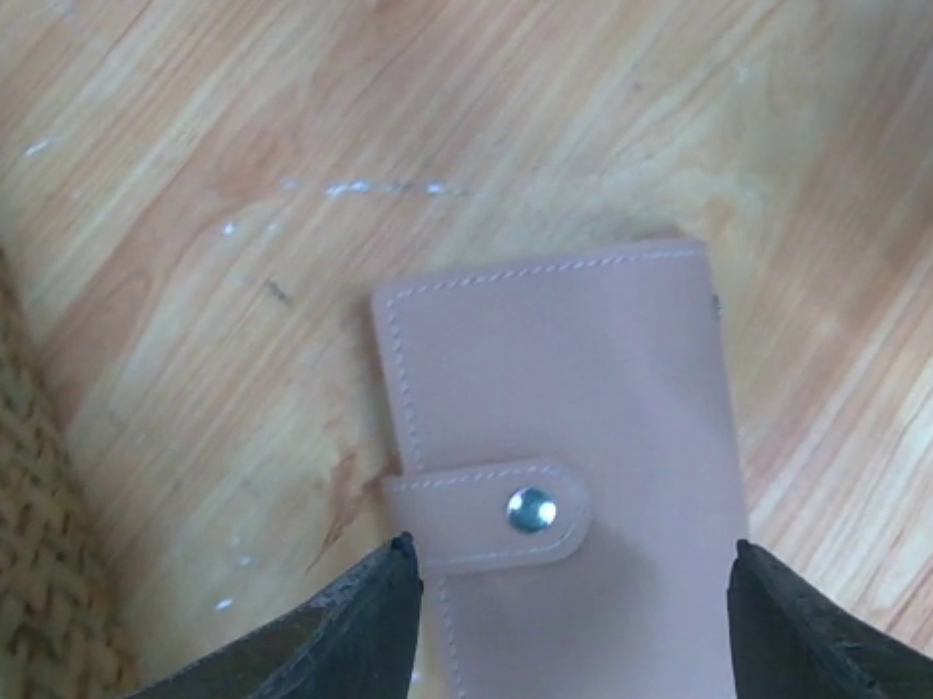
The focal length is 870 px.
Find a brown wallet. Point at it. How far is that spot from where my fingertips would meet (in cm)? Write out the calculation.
Where the fingertips would meet: pixel (575, 561), depth ≈ 14.9 cm
Brown wallet: pixel (564, 496), depth ≈ 18.3 cm
Ahead = object depth − fingertip depth = 18.3 − 14.9 = 3.4 cm
Right of the fingertips ≈ -0.3 cm
Down from the fingertips ≈ -1.0 cm
Straight-line distance = √(ahead² + right² + down²) = √(3.4² + (-0.3)² + (-1.0)²) = 3.6 cm
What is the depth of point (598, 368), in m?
0.18
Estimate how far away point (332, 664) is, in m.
0.09
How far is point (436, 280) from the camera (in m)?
0.18
